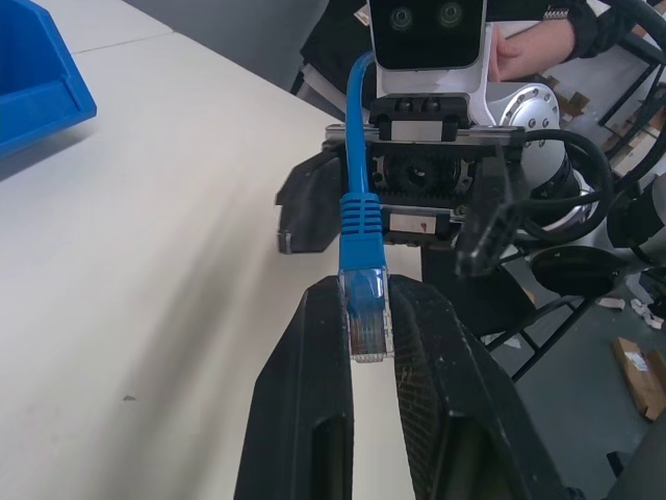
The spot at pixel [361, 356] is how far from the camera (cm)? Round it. 9 centimetres
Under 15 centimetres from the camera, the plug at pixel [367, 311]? Yes
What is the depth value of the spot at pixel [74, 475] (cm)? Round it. 16 centimetres
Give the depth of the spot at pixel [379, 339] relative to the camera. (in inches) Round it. 4 inches
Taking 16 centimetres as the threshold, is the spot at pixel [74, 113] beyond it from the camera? Yes
